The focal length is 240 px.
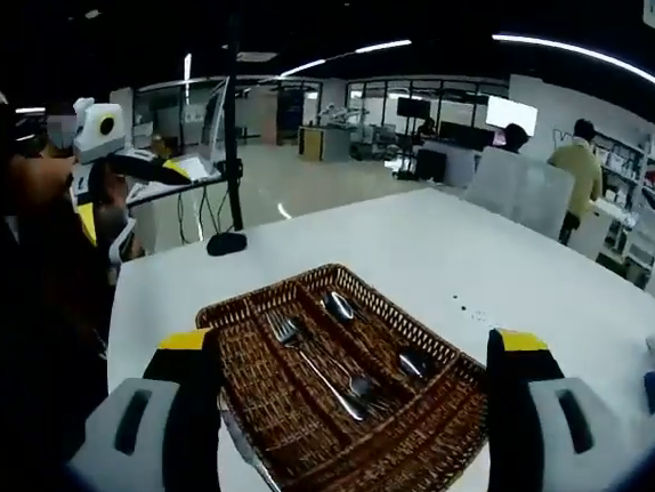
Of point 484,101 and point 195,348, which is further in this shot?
point 484,101

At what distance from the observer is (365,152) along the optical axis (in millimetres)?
5393

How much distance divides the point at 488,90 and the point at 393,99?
2479 millimetres

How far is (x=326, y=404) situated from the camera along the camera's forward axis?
24.1cm

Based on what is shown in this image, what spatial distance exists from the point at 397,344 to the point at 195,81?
7093 mm

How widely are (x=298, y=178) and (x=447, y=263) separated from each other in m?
3.87

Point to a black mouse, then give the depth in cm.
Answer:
(227, 242), 53.2 cm

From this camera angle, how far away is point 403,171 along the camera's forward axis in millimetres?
4303

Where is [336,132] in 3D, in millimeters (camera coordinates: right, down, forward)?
(157, -2444, 4842)

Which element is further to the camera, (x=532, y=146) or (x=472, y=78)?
(x=472, y=78)

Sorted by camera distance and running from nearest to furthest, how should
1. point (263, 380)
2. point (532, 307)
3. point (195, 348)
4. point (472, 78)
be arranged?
point (195, 348), point (263, 380), point (532, 307), point (472, 78)

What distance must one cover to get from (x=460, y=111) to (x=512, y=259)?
5.52 metres

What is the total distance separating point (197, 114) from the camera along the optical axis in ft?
16.41

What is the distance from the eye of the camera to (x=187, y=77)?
4372 mm

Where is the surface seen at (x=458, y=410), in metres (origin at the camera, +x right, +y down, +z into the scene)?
(0.152, 0.206, 0.212)

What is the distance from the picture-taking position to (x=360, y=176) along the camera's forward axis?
14.129 ft

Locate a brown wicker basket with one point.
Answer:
(313, 456)

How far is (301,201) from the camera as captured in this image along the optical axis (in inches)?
124.90

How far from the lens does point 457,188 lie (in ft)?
12.02
